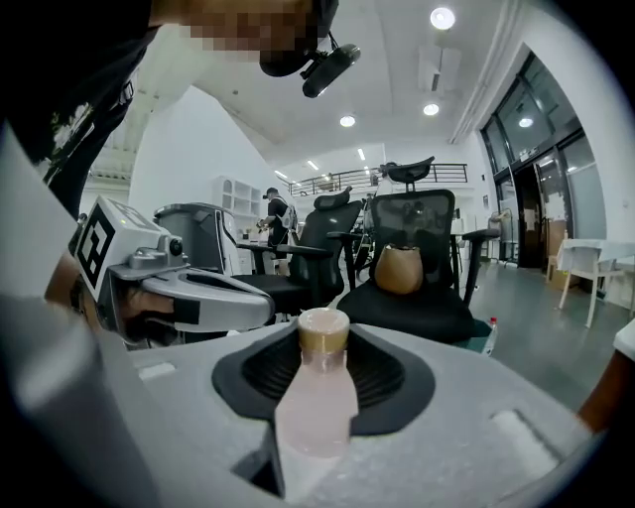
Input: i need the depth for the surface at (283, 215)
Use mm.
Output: 2339
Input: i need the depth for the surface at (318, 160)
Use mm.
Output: 6316
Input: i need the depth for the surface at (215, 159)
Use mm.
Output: 2110
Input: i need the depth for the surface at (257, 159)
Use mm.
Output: 3117
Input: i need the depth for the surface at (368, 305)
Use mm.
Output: 576
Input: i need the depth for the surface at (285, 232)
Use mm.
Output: 2382
